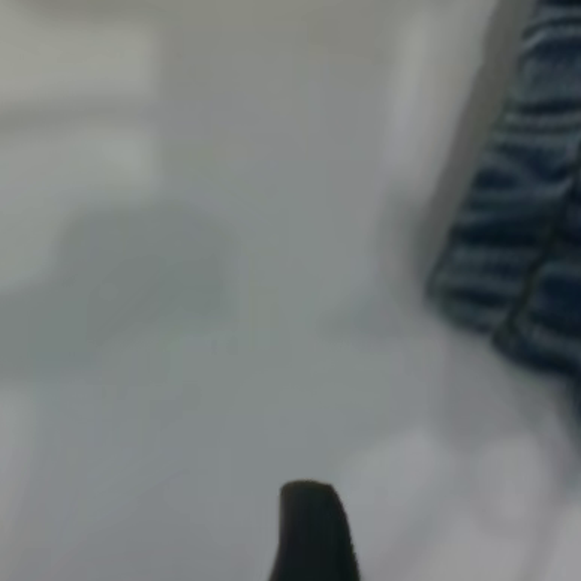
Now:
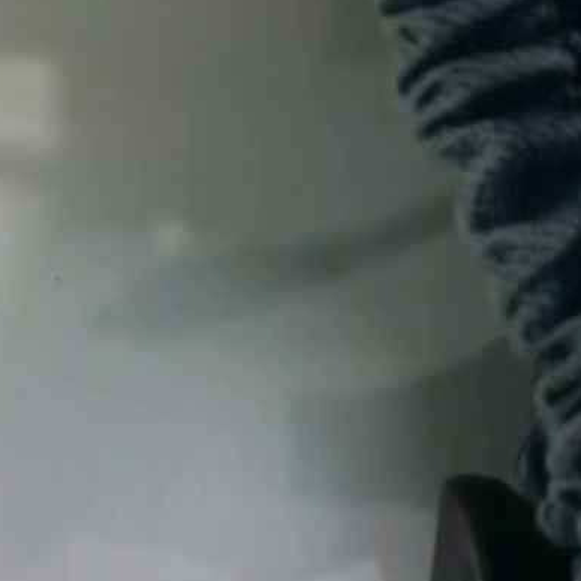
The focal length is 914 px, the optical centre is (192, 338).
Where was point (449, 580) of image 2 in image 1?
on the gripper
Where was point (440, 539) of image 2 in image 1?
on the gripper
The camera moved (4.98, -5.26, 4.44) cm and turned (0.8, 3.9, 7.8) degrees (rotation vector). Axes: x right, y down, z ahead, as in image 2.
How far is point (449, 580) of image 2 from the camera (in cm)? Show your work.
Match in image 1: it moves with the camera, so can't triangulate
Depth by eye: about 12.2 cm
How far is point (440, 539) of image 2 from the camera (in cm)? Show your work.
Match in image 1: it moves with the camera, so can't triangulate
Depth by eye: about 12.9 cm
